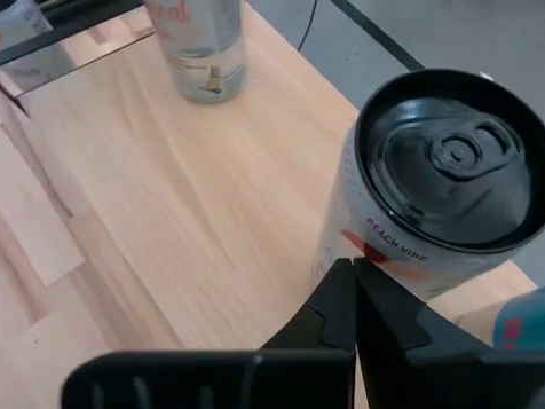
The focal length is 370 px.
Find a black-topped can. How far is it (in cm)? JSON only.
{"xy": [447, 189], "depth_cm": 10.6}
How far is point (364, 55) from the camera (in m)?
1.678
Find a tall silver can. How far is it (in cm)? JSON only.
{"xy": [198, 24], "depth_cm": 21.5}
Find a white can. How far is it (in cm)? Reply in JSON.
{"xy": [1, 22], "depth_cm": 29.7}
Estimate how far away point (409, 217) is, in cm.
10.4
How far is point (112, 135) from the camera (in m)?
0.267
